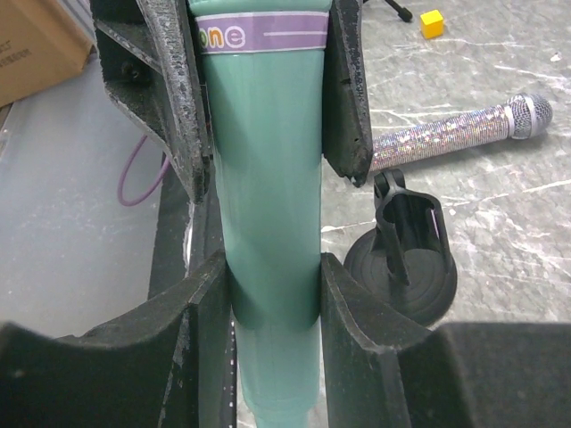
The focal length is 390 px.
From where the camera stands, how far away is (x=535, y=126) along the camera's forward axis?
408 mm

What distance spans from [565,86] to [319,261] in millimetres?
493

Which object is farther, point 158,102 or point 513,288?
point 513,288

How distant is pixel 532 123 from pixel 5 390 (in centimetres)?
48.3

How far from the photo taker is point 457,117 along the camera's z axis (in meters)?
0.437

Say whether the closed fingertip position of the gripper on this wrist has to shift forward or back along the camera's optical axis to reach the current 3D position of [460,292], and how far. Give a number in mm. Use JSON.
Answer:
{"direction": "forward", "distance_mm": 230}

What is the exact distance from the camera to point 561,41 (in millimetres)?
492

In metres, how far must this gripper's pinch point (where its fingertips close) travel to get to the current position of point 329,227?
0.316

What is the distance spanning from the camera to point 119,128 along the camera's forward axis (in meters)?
0.680

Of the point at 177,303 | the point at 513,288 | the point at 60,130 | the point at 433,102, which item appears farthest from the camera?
the point at 60,130

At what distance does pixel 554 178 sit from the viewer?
0.407 m

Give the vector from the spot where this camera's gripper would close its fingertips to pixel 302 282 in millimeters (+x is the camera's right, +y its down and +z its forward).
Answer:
(9, 4, -24)

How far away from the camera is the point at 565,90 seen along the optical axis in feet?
1.492

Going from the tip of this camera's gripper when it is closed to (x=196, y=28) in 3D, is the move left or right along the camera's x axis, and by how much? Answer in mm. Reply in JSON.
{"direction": "left", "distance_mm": 19}

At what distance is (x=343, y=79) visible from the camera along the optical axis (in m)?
0.106

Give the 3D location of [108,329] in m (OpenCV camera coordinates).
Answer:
(-0.035, 0.023, 0.077)

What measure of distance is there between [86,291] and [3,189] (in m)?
0.337

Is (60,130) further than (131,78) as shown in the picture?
Yes

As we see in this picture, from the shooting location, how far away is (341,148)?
0.116 meters

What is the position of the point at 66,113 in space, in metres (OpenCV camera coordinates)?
(-0.430, -0.197, 0.757)

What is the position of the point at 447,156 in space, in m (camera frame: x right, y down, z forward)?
(0.194, -0.069, 0.459)

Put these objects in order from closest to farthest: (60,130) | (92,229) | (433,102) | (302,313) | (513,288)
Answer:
1. (302,313)
2. (513,288)
3. (433,102)
4. (92,229)
5. (60,130)

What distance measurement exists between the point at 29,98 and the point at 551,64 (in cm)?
95.9

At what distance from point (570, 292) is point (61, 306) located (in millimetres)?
592

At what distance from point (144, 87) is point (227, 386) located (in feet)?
1.132

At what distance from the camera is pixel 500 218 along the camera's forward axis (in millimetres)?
403

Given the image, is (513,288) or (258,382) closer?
(258,382)
